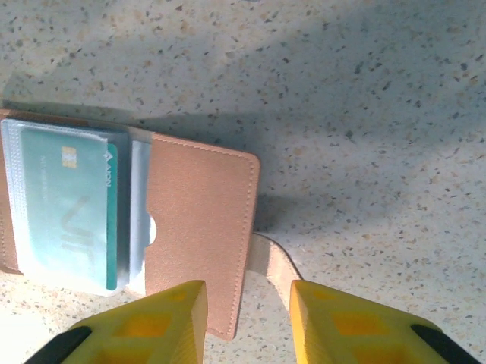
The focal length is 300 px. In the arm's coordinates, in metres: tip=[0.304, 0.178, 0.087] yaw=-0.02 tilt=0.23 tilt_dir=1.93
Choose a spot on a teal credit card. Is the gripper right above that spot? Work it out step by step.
Teal credit card: at (72, 220)
Going straight down, the gripper lands at: (257, 230)
Error right in the image ≈ -0.103 m
Error up in the image ≈ -0.002 m
Image right, in the arm's axes = (cos(yaw), sin(yaw)) = (cos(-0.02), sin(-0.02)) = (1.000, -0.020)
Image up, in the arm's axes = (-sin(yaw), cos(yaw)) = (0.020, 1.000)
Move = error right · image right + error up · image up = -0.103 · (1.000, -0.020) + (-0.002) · (0.020, 1.000) = (-0.103, 0.000) m
New position = tip + move = (0.304, 0.178) + (-0.103, 0.000) = (0.201, 0.178) m
Distance to move = √((-0.103)² + 0.000²) = 0.103 m
Lined up (within 0.02 m)? 0.103 ≥ 0.02, so no
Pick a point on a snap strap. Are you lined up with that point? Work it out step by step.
Snap strap: at (269, 261)
Going straight down, the gripper lands at: (257, 230)
Error right in the image ≈ 0.006 m
Error up in the image ≈ -0.021 m
Image right, in the arm's axes = (cos(yaw), sin(yaw)) = (cos(-0.02), sin(-0.02)) = (1.000, -0.020)
Image up, in the arm's axes = (-sin(yaw), cos(yaw)) = (0.020, 1.000)
Move = error right · image right + error up · image up = 0.006 · (1.000, -0.020) + (-0.021) · (0.020, 1.000) = (0.006, -0.021) m
New position = tip + move = (0.304, 0.178) + (0.006, -0.021) = (0.310, 0.157) m
Distance to move = √(0.006² + (-0.021)²) = 0.022 m
Lined up (within 0.02 m)? 0.022 ≥ 0.02, so no
